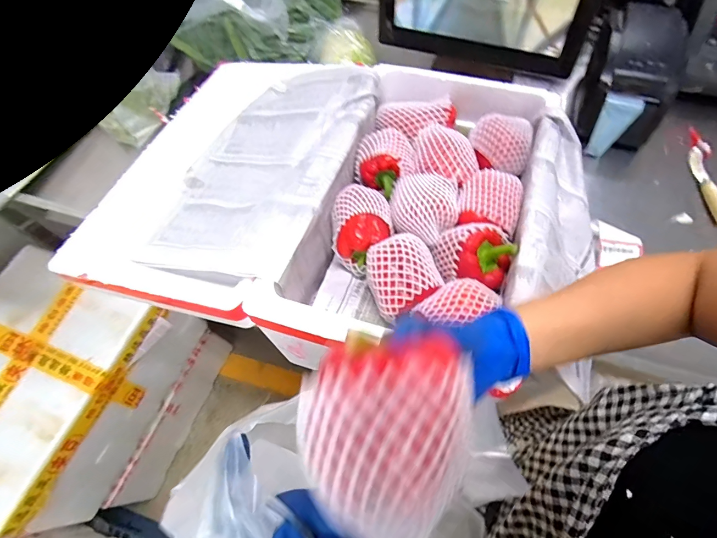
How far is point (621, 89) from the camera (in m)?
0.63
